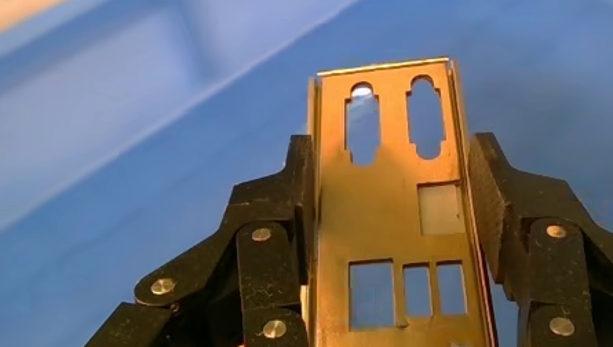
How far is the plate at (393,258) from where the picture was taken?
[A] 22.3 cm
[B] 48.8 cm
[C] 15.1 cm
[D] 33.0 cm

[C]

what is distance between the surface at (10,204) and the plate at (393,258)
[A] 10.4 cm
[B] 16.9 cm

[B]

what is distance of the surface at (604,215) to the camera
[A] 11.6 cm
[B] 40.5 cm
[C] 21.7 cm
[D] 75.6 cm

[C]

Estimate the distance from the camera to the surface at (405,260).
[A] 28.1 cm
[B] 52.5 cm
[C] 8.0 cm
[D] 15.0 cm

[D]

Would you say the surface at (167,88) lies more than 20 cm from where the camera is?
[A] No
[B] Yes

[B]

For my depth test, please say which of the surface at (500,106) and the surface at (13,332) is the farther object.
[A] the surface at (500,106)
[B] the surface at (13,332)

[A]

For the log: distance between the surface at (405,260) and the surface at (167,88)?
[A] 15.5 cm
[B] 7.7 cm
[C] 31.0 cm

[A]

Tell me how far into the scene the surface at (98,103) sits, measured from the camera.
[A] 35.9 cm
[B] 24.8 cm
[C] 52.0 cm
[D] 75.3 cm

[B]

